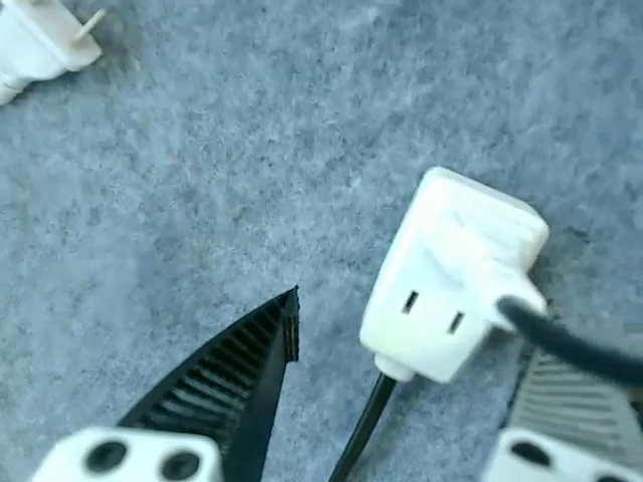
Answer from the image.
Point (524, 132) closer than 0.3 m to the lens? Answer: Yes.
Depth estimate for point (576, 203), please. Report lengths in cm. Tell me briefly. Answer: In this image, the depth of point (576, 203) is roughly 11.5 cm.
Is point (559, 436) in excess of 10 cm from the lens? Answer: No.
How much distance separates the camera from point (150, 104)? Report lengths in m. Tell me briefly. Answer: Point (150, 104) lies at roughly 0.134 m from the camera.
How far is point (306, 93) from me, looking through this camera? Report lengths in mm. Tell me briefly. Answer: Point (306, 93) sits 122 mm from the camera.
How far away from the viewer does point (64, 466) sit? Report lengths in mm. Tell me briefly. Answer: The z-distance from the camera to point (64, 466) is 70 mm.
